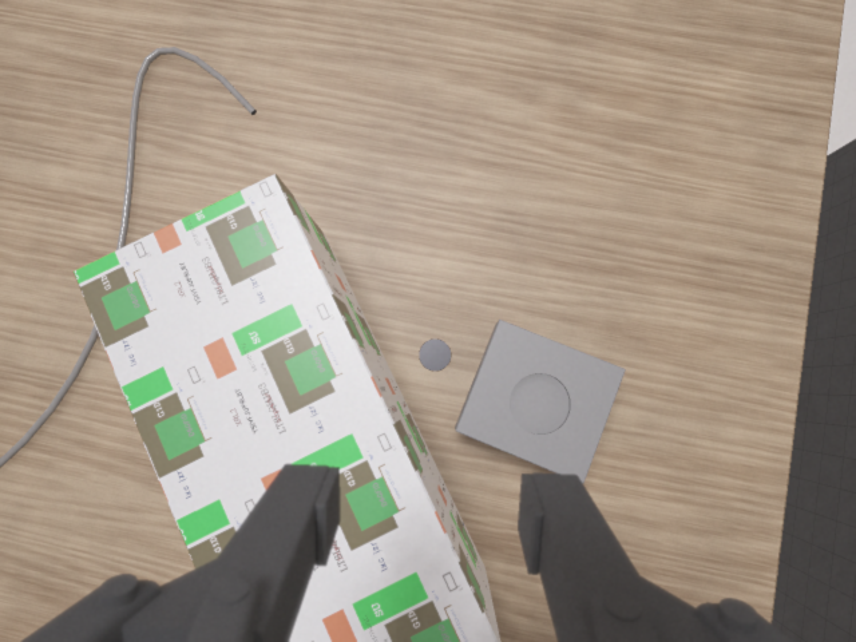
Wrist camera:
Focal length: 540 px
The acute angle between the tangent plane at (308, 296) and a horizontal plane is 0°.
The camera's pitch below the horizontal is 83°.
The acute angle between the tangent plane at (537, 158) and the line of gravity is 90°.
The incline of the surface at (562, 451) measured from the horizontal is 0°.
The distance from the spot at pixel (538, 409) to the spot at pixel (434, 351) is 6.9 centimetres.
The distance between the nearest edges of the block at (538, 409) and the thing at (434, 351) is 1.7 centimetres.
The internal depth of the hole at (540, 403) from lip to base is 0.3 centimetres.
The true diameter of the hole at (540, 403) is 3.2 centimetres.
